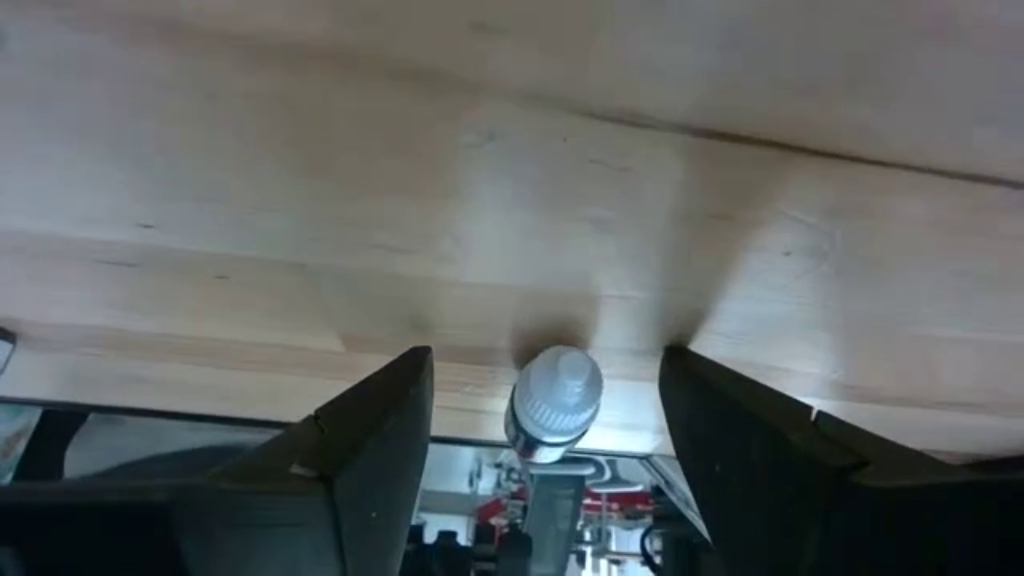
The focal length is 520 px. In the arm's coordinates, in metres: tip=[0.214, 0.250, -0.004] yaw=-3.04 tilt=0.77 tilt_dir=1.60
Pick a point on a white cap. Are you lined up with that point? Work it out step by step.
White cap: at (556, 397)
Spot straight below the gripper: (559, 372)
Offset right in the image ≈ -0.001 m
Offset up in the image ≈ 0.007 m, after correcting for the viewing angle (in raw pixels, the point is below the landing spot)
Image right, in the arm's axes = (cos(yaw), sin(yaw)) = (cos(-3.04), sin(-3.04)) = (-0.995, -0.101)
Image up, in the arm's axes = (-sin(yaw), cos(yaw)) = (0.101, -0.995)
Move = offset right * image right + offset up * image up = -0.001 * (-0.995, -0.101) + 0.007 * (0.101, -0.995) = (0.002, -0.007) m
Goal = tip + move = (0.214, 0.250) + (0.002, -0.007) = (0.216, 0.243) m
Length of the move = sqrt(0.002^2 + (-0.007)^2) = 0.007 m
Lined up (within 0.02 m)? 0.007 < 0.02, so yes
